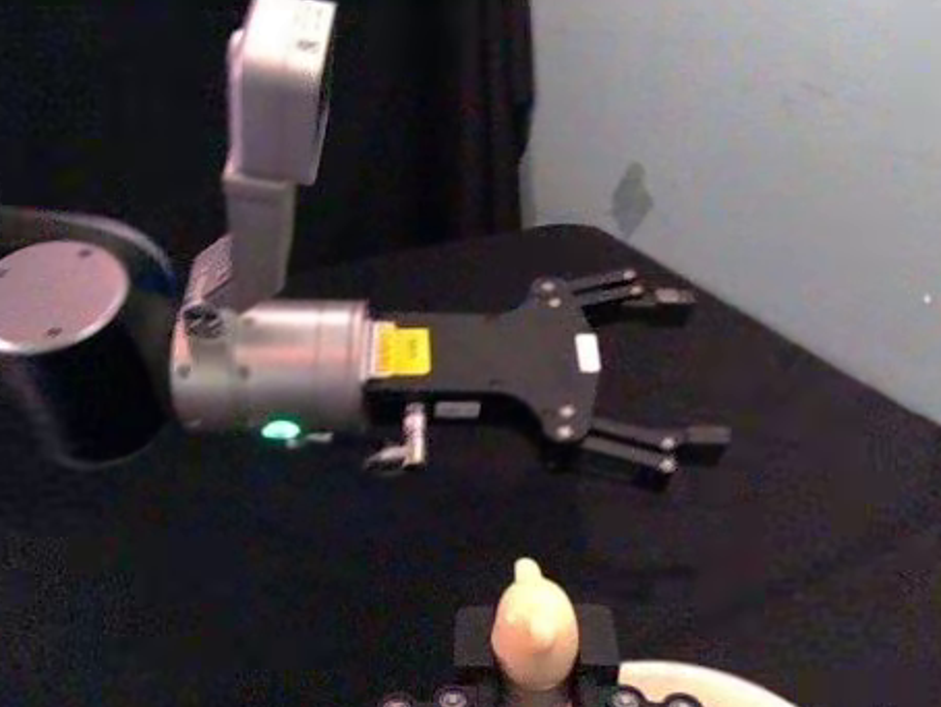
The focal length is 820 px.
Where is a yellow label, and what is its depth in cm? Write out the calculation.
Position in the image: (401, 345)
Opposite edges: (376, 351), (430, 351)
Apparent size = 430 - 376 = 54 px
True size: about 2.2 cm
Distance = focal length * true size / apparent size = 820 * 2.2 / 54 = 33.4 cm
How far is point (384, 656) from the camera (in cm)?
37.1
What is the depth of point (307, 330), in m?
0.324
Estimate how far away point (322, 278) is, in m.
0.756
